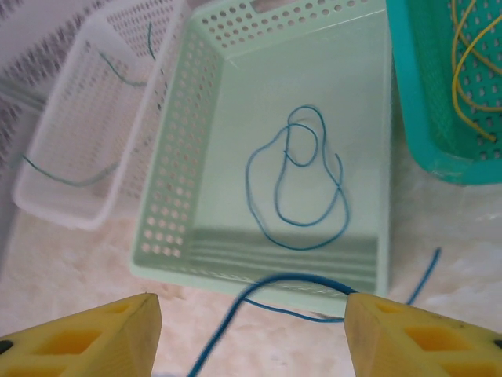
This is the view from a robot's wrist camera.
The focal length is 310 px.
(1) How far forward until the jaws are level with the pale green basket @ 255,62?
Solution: about 15.4 in
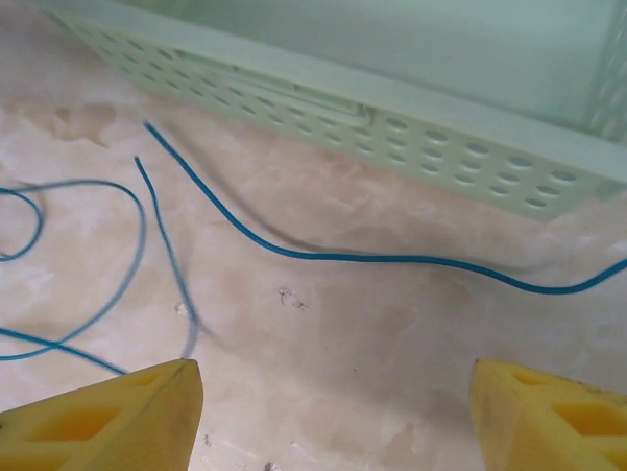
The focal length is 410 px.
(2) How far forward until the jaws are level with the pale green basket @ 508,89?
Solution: about 5.6 in
